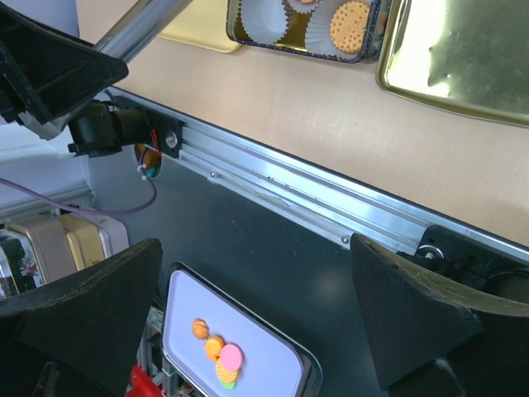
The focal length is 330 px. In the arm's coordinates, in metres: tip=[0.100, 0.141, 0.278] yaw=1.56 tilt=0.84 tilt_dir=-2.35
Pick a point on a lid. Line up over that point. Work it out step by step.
Lid: at (455, 55)
Spot straight below the gripper: (417, 154)
Error right in the picture ~ 0.022 m
Error up in the picture ~ 0.094 m
Picture right, in the arm's axes = (cos(yaw), sin(yaw)) = (cos(1.56), sin(1.56)) = (0.011, 1.000)
Picture up, in the arm's axes = (-sin(yaw), cos(yaw)) = (-1.000, 0.011)
Move = error right * picture right + error up * picture up = 0.022 * (0.011, 1.000) + 0.094 * (-1.000, 0.011) = (-0.094, 0.023) m
Goal = tip + move = (0.100, 0.141) + (-0.094, 0.023) = (0.006, 0.164) m
Distance to move = sqrt((-0.094)**2 + 0.023**2) = 0.097 m
Lined up to begin with (within 0.02 m)? 0.097 >= 0.02, so no
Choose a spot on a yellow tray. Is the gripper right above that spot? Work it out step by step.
Yellow tray: at (199, 26)
Spot straight below the gripper: (417, 154)
Error right in the picture ~ -0.309 m
Error up in the picture ~ 0.153 m
Picture right, in the arm's axes = (cos(yaw), sin(yaw)) = (cos(1.56), sin(1.56)) = (0.011, 1.000)
Picture up, in the arm's axes = (-sin(yaw), cos(yaw)) = (-1.000, 0.011)
Move = error right * picture right + error up * picture up = -0.309 * (0.011, 1.000) + 0.153 * (-1.000, 0.011) = (-0.156, -0.307) m
Goal = tip + move = (0.100, 0.141) + (-0.156, -0.307) = (-0.056, -0.166) m
Distance to move = sqrt((-0.156)**2 + (-0.307)**2) = 0.344 m
Lined up (within 0.02 m)? 0.344 >= 0.02, so no
